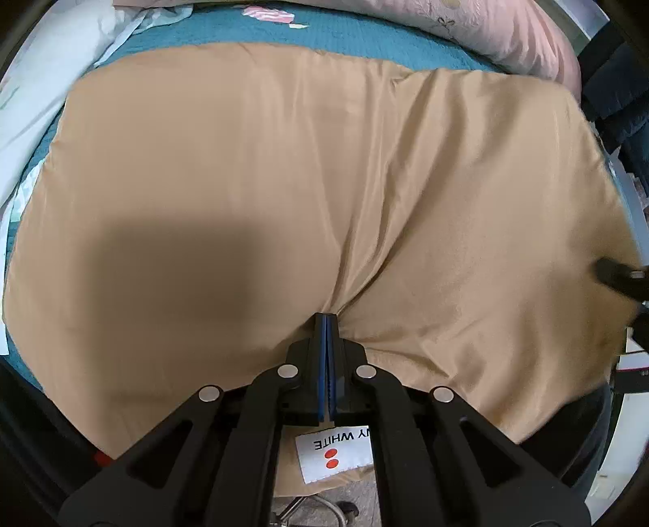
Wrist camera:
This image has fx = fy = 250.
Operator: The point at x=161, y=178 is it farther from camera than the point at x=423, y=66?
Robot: no
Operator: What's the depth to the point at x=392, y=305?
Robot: Roughly 13.5 centimeters.
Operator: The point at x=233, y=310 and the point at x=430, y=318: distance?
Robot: Straight line: 11.0 centimeters.
